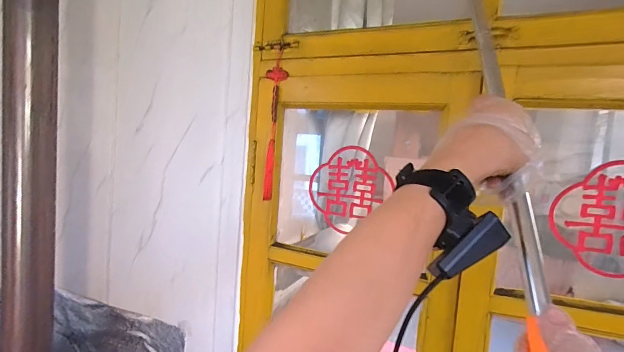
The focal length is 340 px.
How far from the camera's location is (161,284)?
981mm

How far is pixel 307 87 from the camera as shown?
79.0 cm

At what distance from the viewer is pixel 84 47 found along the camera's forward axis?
1.115 meters

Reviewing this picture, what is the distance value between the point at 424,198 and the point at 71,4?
125.7cm

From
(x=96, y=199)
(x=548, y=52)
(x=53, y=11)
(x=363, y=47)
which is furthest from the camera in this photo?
(x=96, y=199)

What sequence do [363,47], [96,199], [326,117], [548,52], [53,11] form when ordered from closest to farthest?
1. [548,52]
2. [363,47]
3. [326,117]
4. [53,11]
5. [96,199]

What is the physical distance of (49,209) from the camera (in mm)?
952

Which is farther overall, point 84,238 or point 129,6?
point 84,238

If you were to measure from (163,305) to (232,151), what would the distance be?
50.9 centimetres

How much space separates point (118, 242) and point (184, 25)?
0.674 metres

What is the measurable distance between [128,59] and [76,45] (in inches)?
9.30

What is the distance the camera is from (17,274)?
2.966 ft

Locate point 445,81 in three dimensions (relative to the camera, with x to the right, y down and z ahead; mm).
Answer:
(259, -183, 679)

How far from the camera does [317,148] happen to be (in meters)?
0.864

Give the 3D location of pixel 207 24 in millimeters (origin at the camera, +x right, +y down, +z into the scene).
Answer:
(-276, -397, 909)

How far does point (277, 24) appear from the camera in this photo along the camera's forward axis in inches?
33.29

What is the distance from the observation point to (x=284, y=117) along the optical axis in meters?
0.834

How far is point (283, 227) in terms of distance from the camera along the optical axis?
33.69 inches

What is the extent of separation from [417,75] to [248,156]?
17.09 inches

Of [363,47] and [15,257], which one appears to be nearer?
[363,47]

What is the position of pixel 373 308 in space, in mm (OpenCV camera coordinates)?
(40, 87, 224)

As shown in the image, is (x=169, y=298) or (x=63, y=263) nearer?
(x=169, y=298)

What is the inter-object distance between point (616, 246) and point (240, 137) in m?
0.778
